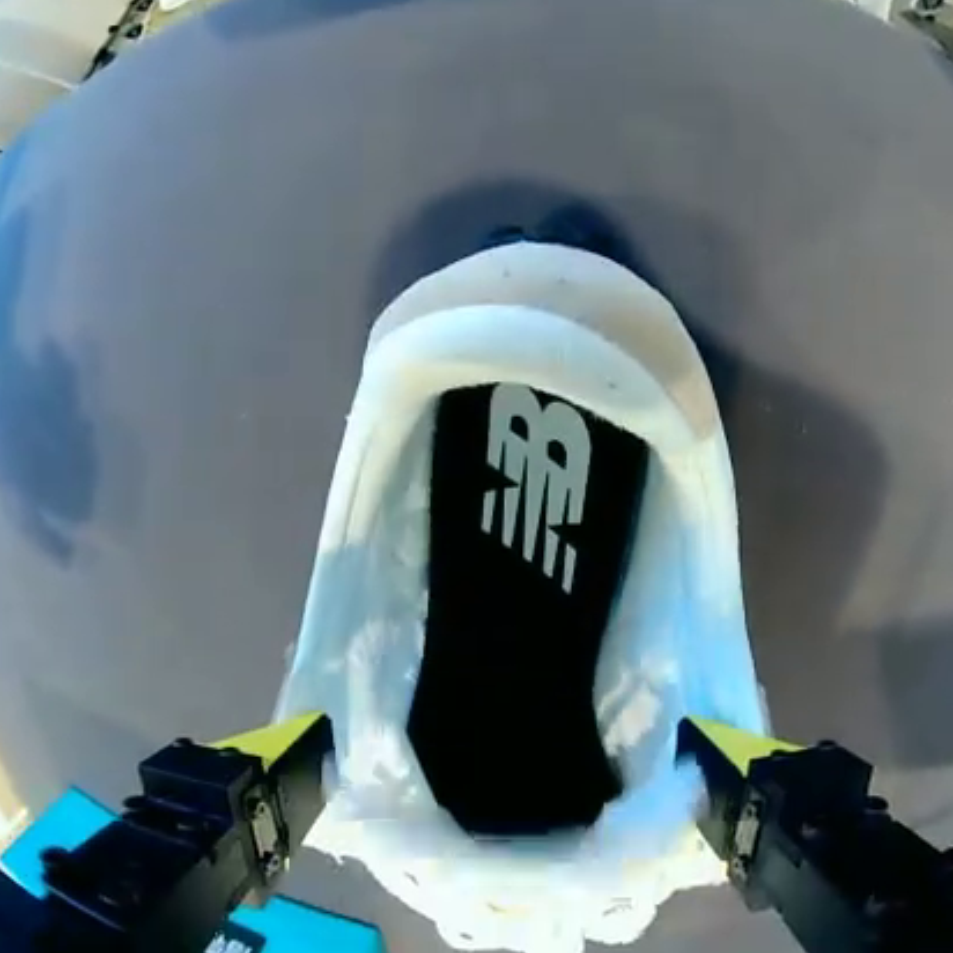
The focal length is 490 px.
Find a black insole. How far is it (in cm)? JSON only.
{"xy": [514, 665], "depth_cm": 14.8}
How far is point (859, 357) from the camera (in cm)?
14.8
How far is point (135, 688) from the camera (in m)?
0.237
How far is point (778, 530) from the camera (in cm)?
17.1
